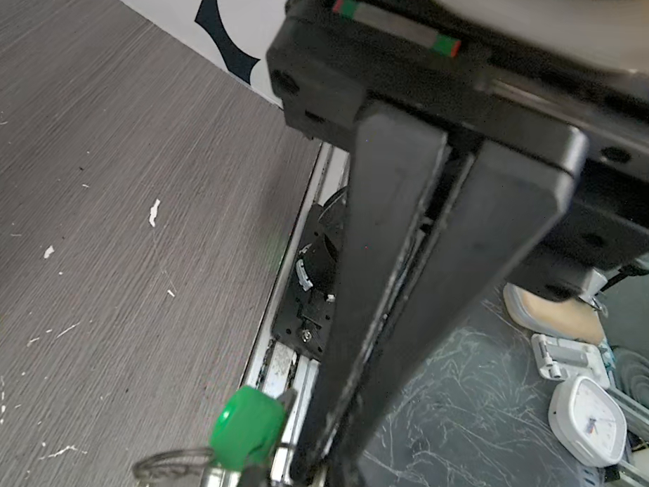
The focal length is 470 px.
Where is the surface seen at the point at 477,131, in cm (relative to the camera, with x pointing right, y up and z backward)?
(3.1, 2.1, -9.6)

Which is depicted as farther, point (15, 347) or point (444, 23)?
point (15, 347)

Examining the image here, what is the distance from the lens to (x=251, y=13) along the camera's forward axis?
0.689 metres

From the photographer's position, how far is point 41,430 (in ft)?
1.137

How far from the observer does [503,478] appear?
56.3 centimetres

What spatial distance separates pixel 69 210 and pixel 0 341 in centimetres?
13.3

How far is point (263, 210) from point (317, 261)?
0.106 meters

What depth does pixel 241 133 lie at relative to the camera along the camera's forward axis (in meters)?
0.633

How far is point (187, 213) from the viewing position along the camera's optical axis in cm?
51.7

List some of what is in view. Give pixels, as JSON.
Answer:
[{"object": "green key", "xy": [248, 426]}]

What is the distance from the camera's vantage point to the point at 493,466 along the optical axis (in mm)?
563

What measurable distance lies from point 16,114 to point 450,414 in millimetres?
571

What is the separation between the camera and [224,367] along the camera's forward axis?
45.1 cm

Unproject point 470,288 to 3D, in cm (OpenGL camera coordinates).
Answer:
(2.9, -0.8, -9.6)

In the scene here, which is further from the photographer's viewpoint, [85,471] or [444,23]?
[85,471]

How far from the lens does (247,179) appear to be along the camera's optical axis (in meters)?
0.595

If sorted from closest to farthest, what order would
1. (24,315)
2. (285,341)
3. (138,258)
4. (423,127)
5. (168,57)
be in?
1. (423,127)
2. (24,315)
3. (138,258)
4. (285,341)
5. (168,57)
